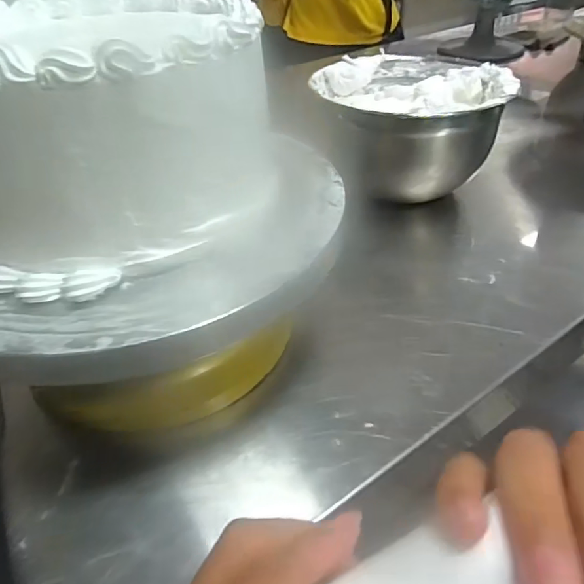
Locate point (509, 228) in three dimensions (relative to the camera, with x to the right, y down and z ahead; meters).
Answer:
(0.545, -0.162, 1.246)

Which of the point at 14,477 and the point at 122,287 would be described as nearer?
the point at 122,287

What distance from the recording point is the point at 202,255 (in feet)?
0.941

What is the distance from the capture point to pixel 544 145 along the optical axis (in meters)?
1.111

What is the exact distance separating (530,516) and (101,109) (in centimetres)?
22.0

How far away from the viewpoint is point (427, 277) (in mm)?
611

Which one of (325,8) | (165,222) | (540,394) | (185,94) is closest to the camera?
(185,94)

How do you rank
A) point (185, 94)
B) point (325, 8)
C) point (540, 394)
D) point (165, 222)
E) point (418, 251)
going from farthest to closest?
point (540, 394) → point (325, 8) → point (418, 251) → point (165, 222) → point (185, 94)

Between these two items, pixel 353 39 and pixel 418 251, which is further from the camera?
pixel 353 39

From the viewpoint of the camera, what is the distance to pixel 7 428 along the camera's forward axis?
339 mm

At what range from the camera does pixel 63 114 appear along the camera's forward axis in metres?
0.212

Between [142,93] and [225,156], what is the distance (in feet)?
0.181

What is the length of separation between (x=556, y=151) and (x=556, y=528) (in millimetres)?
1158

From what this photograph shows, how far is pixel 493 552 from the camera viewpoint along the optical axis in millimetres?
140

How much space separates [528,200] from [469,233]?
0.535ft

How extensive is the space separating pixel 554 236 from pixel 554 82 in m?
0.350

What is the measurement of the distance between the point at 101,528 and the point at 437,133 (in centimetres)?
44.1

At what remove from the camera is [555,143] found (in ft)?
3.585

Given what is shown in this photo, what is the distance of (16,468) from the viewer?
31.8 centimetres

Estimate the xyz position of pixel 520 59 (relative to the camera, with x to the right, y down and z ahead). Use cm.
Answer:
(48.6, -49.5, 104.3)

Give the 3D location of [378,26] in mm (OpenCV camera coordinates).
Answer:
(206, -638, 1170)

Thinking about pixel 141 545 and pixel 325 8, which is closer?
pixel 141 545

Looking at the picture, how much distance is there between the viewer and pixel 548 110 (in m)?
1.062
